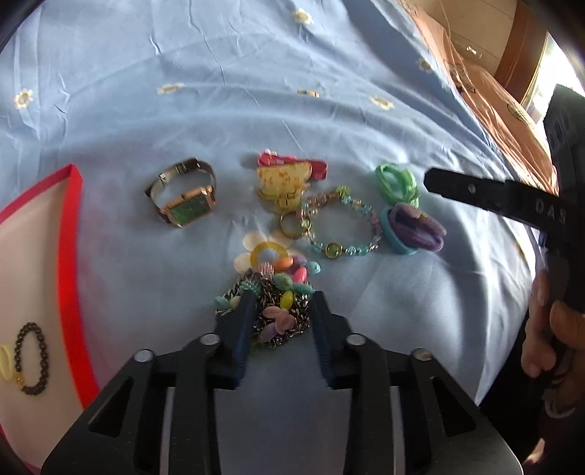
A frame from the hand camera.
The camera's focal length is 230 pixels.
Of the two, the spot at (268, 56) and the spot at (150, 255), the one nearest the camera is the spot at (150, 255).
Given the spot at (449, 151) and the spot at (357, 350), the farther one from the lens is the spot at (449, 151).
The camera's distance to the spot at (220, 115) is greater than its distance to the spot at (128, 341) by 11 centimeters.
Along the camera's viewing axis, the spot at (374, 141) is 22 centimeters out.
